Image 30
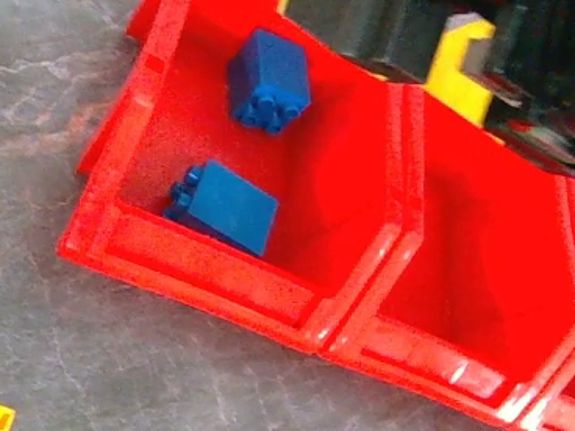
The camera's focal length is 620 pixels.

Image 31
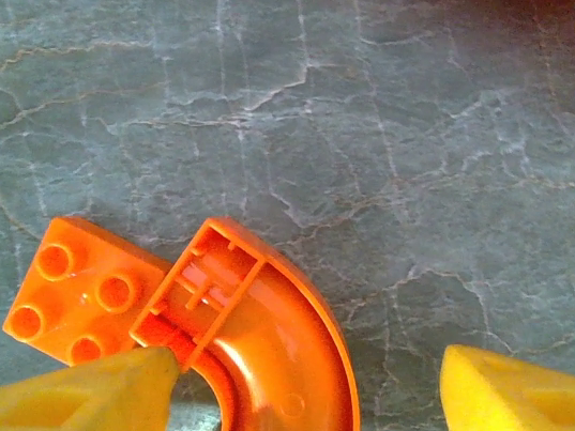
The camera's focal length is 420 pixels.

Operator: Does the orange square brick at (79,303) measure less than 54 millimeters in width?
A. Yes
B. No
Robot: A
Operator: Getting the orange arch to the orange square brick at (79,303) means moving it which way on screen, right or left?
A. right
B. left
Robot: B
